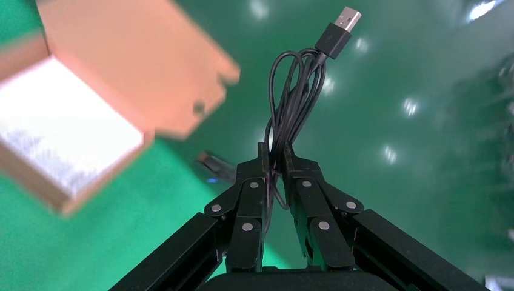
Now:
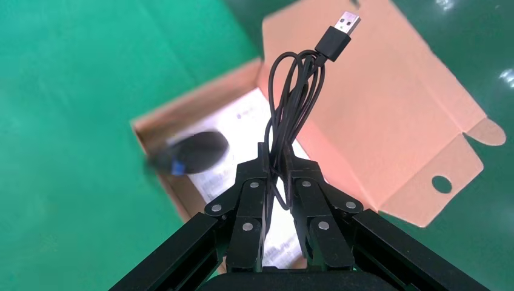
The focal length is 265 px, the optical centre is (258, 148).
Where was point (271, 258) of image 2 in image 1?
[94, 172]
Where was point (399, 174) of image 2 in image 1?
[184, 99]
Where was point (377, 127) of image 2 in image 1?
[166, 69]
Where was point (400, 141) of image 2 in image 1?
[185, 77]
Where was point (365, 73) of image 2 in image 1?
[156, 31]
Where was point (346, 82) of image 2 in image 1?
[139, 38]
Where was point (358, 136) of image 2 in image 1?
[150, 76]
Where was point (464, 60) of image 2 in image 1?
[253, 20]
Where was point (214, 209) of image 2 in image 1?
on the gripper
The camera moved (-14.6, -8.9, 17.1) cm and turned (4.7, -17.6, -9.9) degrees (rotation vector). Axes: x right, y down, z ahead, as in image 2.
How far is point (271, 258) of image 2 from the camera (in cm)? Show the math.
Match in image 1: (94, 172)
Lens distortion: small
With the camera's turn undone = (94, 172) rotated by (-4.7, 17.6, 9.9) degrees = (187, 171)
Shift in y = 171 - 258 = -87 px
Pixels from centre = 171 - 148 = 23 px
Depth = (focal length * move down - pixels from centre * move ahead) / shift = (265 * (-8.9) - 23 * 17.1) / (-87) = (-2358.5 - 393.3) / (-87) = -2751.8 / (-87) = 31.6 cm
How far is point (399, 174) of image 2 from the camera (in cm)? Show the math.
Match in image 1: (184, 99)
Lens distortion: small
With the camera's turn undone = (184, 99) rotated by (-4.7, 17.6, 9.9) degrees = (274, 118)
Shift in x = 274 - 399 = -125 px
Pixels from centre = 274 - 258 = 16 px
Depth = (focal length * move right - pixels from centre * move ahead) / shift = (265 * (-14.6) - 16 * 17.1) / (-125) = (-3869 - 273.6) / (-125) = -4142.6 / (-125) = 33.1 cm
